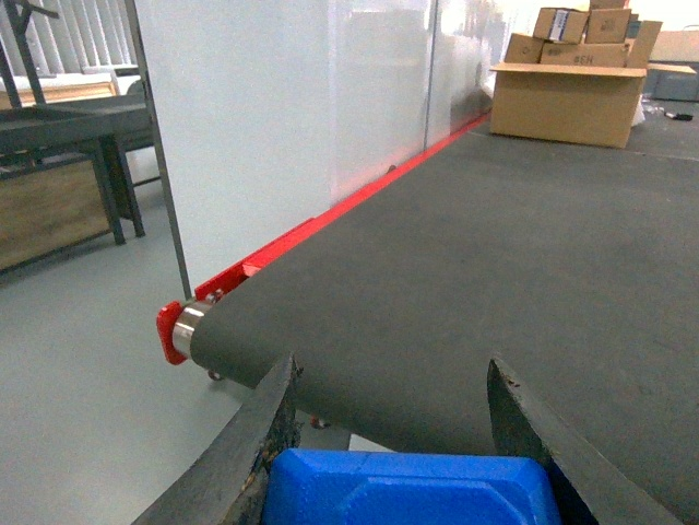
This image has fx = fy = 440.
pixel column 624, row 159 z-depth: 129.0 cm
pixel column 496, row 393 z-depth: 9.7 cm
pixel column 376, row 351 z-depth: 51.0 cm
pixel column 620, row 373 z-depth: 47.5 cm
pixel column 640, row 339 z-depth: 52.7 cm
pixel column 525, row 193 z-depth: 101.1 cm
